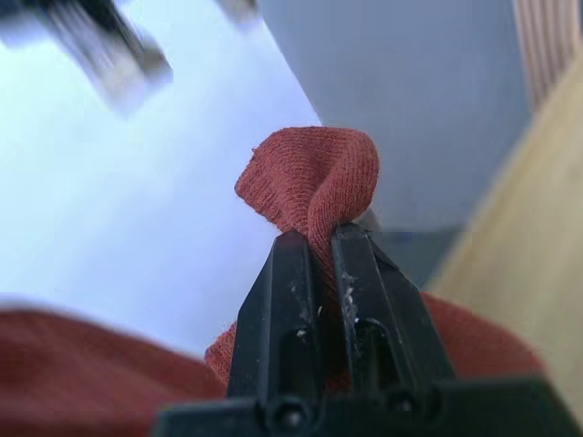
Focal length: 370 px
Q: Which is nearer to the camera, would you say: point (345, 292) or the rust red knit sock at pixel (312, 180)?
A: point (345, 292)
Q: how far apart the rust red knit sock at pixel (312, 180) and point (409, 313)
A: 4.8 cm
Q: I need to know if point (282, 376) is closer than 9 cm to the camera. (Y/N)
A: Y
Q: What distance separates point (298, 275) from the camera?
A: 7.6 cm
